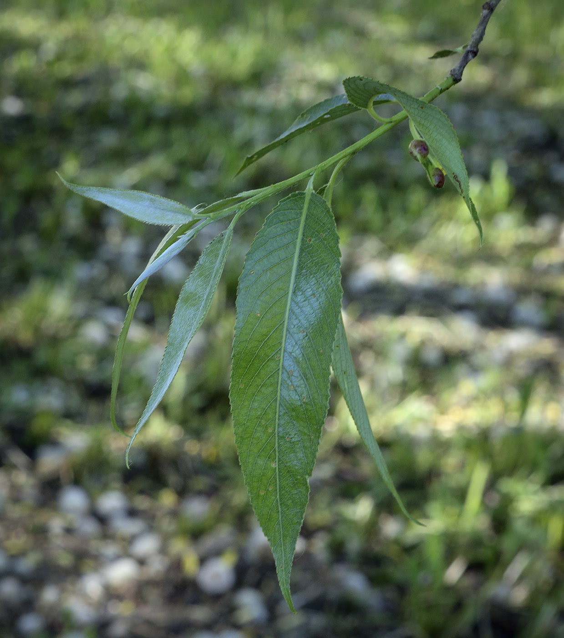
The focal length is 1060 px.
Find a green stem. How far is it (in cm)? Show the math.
Position in the image: (337, 156)
Edges: (211, 217), (454, 83)
Apparent size = sqrt((454 - 211)^2 + (217 - 83)^2) = 277 px
Real size: about 7.6 cm
Distance = focal length * real size / apparent size = 1060 * 7.6 / 277 = 29.1 cm
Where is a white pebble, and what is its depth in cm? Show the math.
Position in the image: (215, 577)
Edges: (195, 577), (234, 576)
Apparent size = sqrt((234 - 195)^2 + (577 - 576)^2) = 39 px
Real size: about 3.0 cm
Distance = focal length * real size / apparent size = 1060 * 3.0 / 39 = 81.5 cm
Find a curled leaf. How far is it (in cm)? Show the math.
Position in the image: (428, 131)
Edges: (359, 76), (483, 239)
Apparent size = sqrt((483 - 359)^2 + (239 - 76)^2) = 205 px
Real size: about 5.3 cm
Distance = focal length * real size / apparent size = 1060 * 5.3 / 205 = 27.4 cm
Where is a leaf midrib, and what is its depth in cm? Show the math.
Position in the image: (282, 360)
Edges: (284, 569), (310, 189)
Apparent size = sqrt((310 - 284)^2 + (569 - 189)^2) = 381 px
Real size: about 10.1 cm
Distance = focal length * real size / apparent size = 1060 * 10.1 / 381 = 28.1 cm
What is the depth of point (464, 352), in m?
1.091
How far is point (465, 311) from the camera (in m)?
1.163
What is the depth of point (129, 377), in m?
1.006
